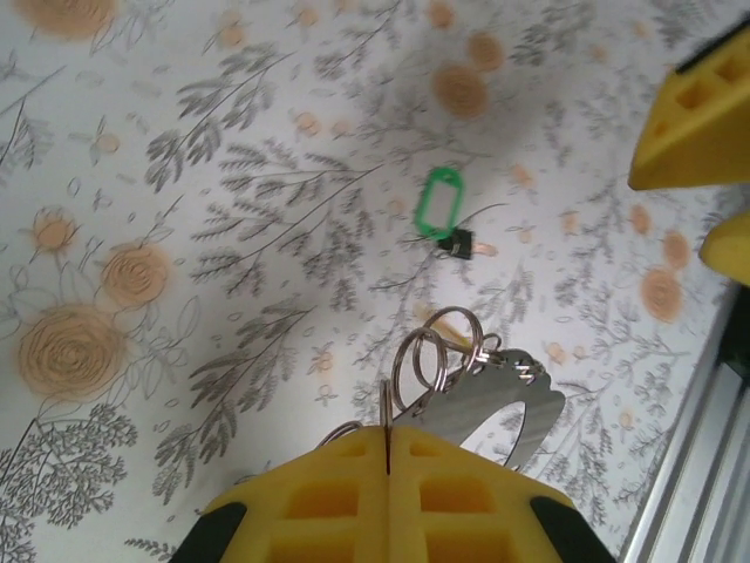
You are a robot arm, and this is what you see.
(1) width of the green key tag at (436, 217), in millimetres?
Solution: The real width of the green key tag at (436, 217) is roughly 24 mm.
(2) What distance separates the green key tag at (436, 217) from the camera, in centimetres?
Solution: The depth of the green key tag at (436, 217) is 27.1 cm.
